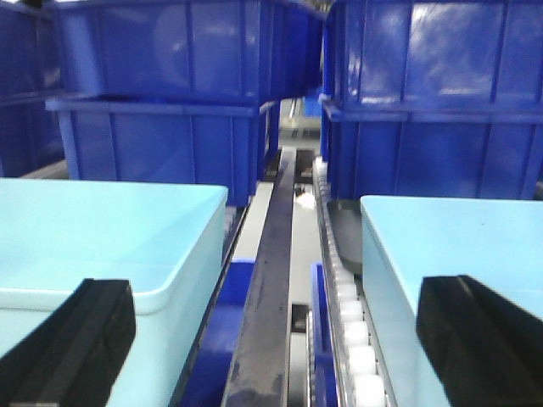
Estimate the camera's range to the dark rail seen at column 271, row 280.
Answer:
~45.5cm
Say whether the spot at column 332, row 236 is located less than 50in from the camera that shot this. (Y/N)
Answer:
Y
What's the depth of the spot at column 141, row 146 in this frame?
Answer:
~66.2cm
